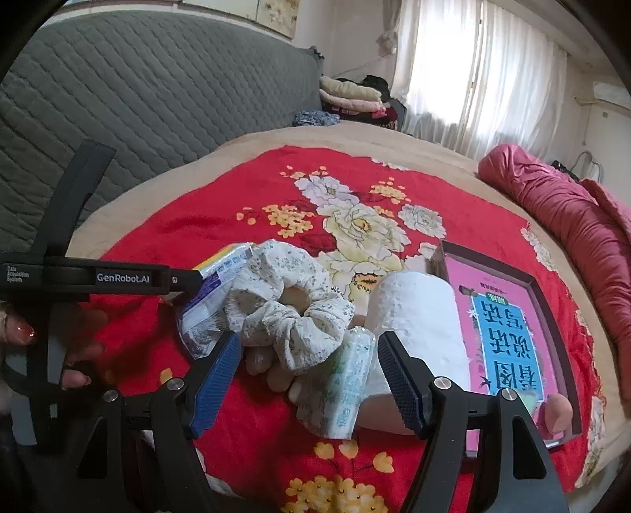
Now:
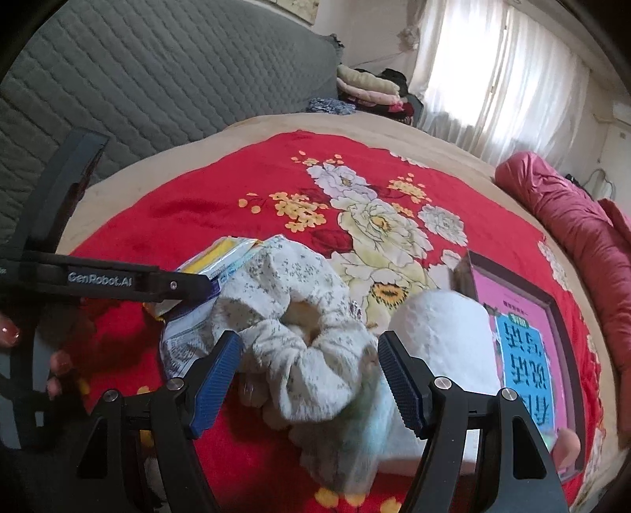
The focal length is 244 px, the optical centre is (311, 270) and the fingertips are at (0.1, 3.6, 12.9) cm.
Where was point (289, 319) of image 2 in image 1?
[285, 300]
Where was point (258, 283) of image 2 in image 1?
[259, 276]
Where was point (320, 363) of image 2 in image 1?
[311, 326]
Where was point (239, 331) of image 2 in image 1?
[248, 315]
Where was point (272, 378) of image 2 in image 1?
[277, 343]
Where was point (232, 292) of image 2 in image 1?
[240, 285]
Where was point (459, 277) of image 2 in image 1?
[435, 265]
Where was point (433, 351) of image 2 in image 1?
[397, 315]
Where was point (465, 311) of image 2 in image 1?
[426, 284]
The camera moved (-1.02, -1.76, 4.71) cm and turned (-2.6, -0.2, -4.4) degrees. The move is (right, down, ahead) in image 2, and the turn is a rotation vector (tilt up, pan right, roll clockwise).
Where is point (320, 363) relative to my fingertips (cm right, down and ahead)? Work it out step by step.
In image 1: (311, 326)
Lens distortion: too large to triangulate
Depth ≈ 11.1 cm
Right of the camera ≈ 0.5 cm
Down from the camera ≈ 4.5 cm
From the fingertips = (right, down, depth) - fingertips = (0.5, 4.5, 11.1) - (0.1, 3.6, 12.9) = (0.4, 0.9, -1.8) cm
Between the fingers? yes
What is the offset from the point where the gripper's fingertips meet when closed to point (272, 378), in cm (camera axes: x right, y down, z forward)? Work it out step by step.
In image 1: (277, 343)
Lens distortion: too large to triangulate
Depth ≈ 11.0 cm
Right of the camera ≈ -1.9 cm
Down from the camera ≈ 5.3 cm
From the fingertips = (right, down, depth) - fingertips = (-1.9, 5.3, 11.0) - (0.1, 3.6, 12.9) = (-2.0, 1.7, -1.9) cm
Between the fingers? maybe
